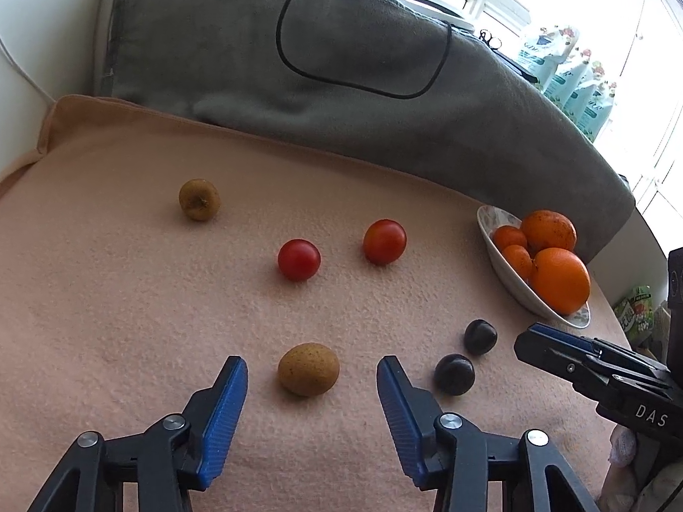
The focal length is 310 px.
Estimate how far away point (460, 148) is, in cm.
27.9
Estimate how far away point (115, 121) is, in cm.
22.2
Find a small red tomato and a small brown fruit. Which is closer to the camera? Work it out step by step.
Small red tomato: pixel (386, 239), depth ≈ 20.6 cm
Small brown fruit: pixel (200, 200), depth ≈ 18.1 cm
Depths: 18.1 < 20.6
Closer to the camera: small brown fruit
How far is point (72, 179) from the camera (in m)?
0.18
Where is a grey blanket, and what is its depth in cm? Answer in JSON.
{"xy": [192, 50], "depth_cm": 21.6}
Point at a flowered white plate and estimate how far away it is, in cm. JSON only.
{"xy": [491, 218], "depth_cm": 30.4}
